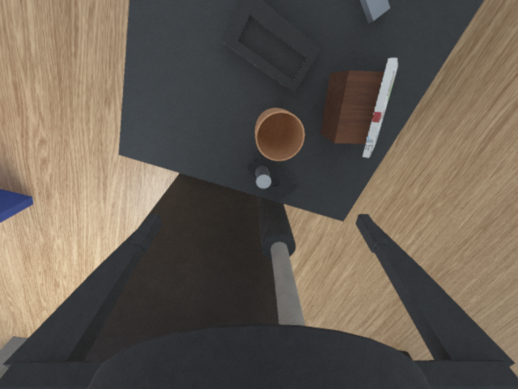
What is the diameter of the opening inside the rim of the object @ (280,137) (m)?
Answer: 0.071m
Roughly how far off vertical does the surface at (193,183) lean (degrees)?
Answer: 0°
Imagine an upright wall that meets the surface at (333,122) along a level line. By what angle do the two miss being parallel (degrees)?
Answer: 0°
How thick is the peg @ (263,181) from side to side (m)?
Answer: 0.029m
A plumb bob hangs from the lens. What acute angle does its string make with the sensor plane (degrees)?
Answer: 63°
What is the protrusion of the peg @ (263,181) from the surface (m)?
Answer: 0.050m
